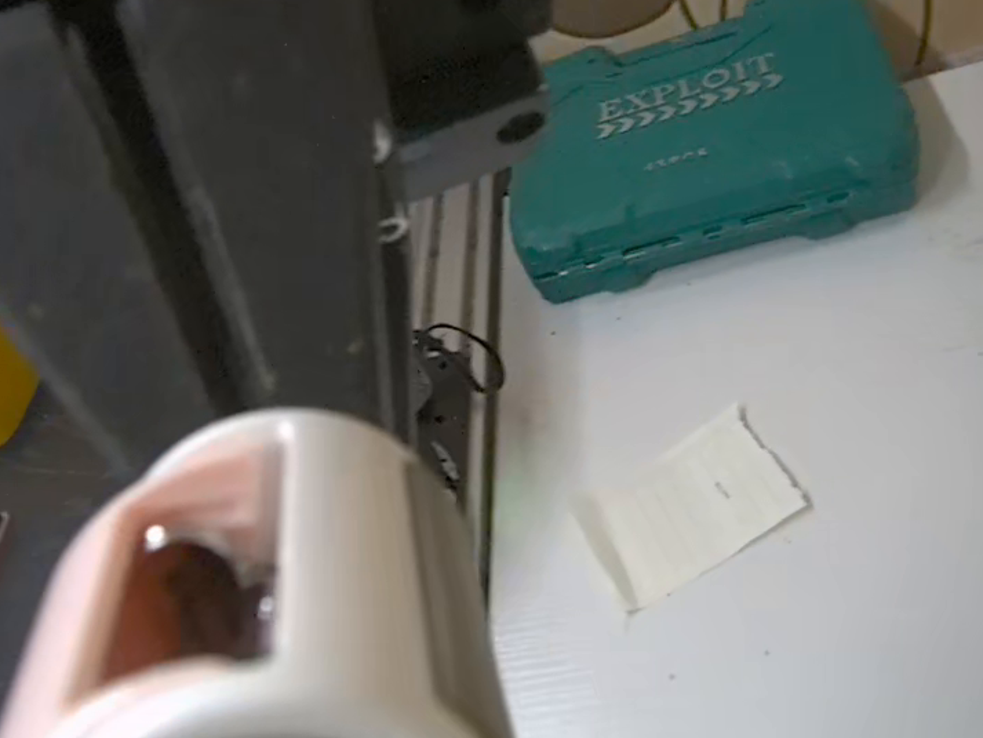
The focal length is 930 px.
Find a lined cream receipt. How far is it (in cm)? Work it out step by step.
Pixel: (658, 529)
Edges: (598, 562), (772, 456)
Size in the image = sqrt((772 - 598)^2 + (562 - 456)^2) = 204 px
Real size ≈ 10.3 cm
Distance = focal length * real size / size in the image = 930 * 10.3 / 204 = 47.0 cm
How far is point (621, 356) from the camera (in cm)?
55.3
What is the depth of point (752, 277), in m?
0.555
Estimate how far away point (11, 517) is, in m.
0.662
